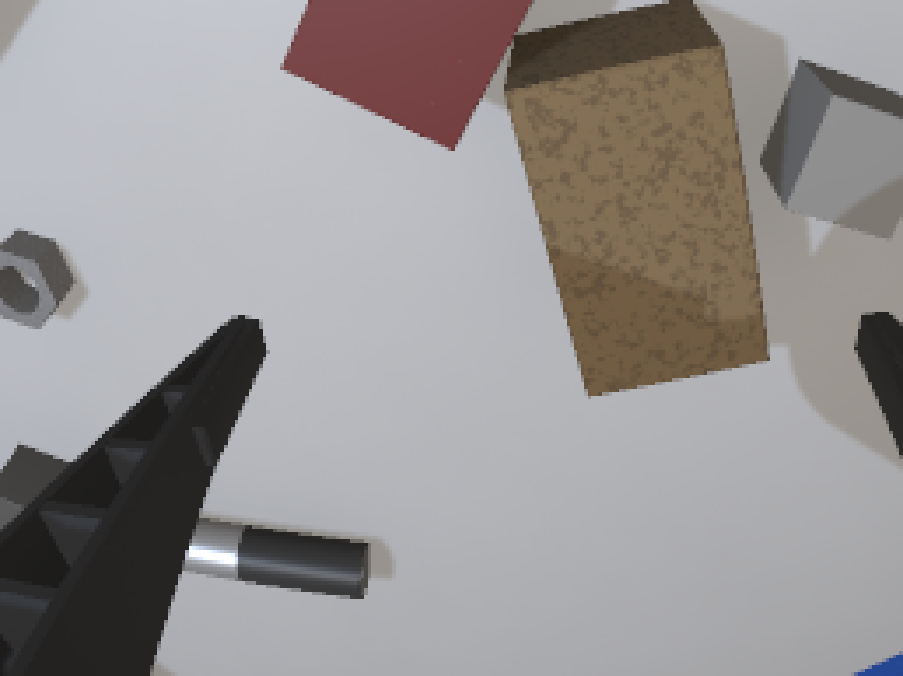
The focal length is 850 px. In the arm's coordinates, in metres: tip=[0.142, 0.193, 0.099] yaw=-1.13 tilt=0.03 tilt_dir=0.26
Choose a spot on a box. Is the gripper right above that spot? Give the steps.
Box: at (638, 194)
Spot straight below the gripper: (559, 161)
Gap right in the picture: about 0.016 m
Gap up in the picture: about -0.008 m
Picture right, in the arm's axes = (cos(yaw), sin(yaw)) = (cos(-1.13), sin(-1.13)) = (0.427, -0.904)
Picture up, in the arm's axes = (-sin(yaw), cos(yaw)) = (0.904, 0.427)
Move = gap right * picture right + gap up * picture up = 0.016 * (0.427, -0.904) + (-0.008) * (0.904, 0.427) = (0.000, -0.018) m
Goal = tip + move = (0.142, 0.193) + (0.000, -0.018) = (0.142, 0.175) m
Length of the move = sqrt(0.000^2 + (-0.018)^2) = 0.018 m
Lined up (within 0.02 m)? 0.018 < 0.02, so yes
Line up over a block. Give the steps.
Block: at (845, 148)
Spot straight below the gripper: (559, 161)
Gap right in the picture: about 0.065 m
Gap up in the picture: about -0.004 m
Picture right, in the arm's axes = (cos(yaw), sin(yaw)) = (cos(-1.13), sin(-1.13)) = (0.427, -0.904)
Picture up, in the arm's axes = (-sin(yaw), cos(yaw)) = (0.904, 0.427)
Move = gap right * picture right + gap up * picture up = 0.065 * (0.427, -0.904) + (-0.004) * (0.904, 0.427) = (0.024, -0.060) m
Goal = tip + move = (0.142, 0.193) + (0.024, -0.060) = (0.166, 0.133) m
Length of the move = sqrt(0.024^2 + (-0.060)^2) = 0.065 m
Lined up before moving (within 0.02 m)? 0.065 >= 0.02, so no
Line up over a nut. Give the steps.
Nut: at (15, 288)
Spot straight below the gripper: (559, 161)
Gap right in the picture: about -0.174 m
Gap up in the picture: about -0.056 m
Picture right, in the arm's axes = (cos(yaw), sin(yaw)) = (cos(-1.13), sin(-1.13)) = (0.427, -0.904)
Picture up, in the arm's axes = (-sin(yaw), cos(yaw)) = (0.904, 0.427)
Move = gap right * picture right + gap up * picture up = -0.174 * (0.427, -0.904) + (-0.056) * (0.904, 0.427) = (-0.125, 0.133) m
Goal = tip + move = (0.142, 0.193) + (-0.125, 0.133) = (0.017, 0.326) m
Length of the move = sqrt((-0.125)^2 + 0.133^2) = 0.183 m
Lined up before moving (within 0.02 m)? 0.183 >= 0.02, so no
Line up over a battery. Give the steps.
Battery: at (278, 558)
Spot straight below the gripper: (559, 161)
Gap right in the picture: about -0.098 m
Gap up in the picture: about -0.158 m
Picture right, in the arm's axes = (cos(yaw), sin(yaw)) = (cos(-1.13), sin(-1.13)) = (0.427, -0.904)
Picture up, in the arm's axes = (-sin(yaw), cos(yaw)) = (0.904, 0.427)
Move = gap right * picture right + gap up * picture up = -0.098 * (0.427, -0.904) + (-0.158) * (0.904, 0.427) = (-0.185, 0.021) m
Goal = tip + move = (0.142, 0.193) + (-0.185, 0.021) = (-0.043, 0.214) m
Length of the move = sqrt((-0.185)^2 + 0.021^2) = 0.186 m
Lined up before moving (within 0.02 m)? 0.186 >= 0.02, so no
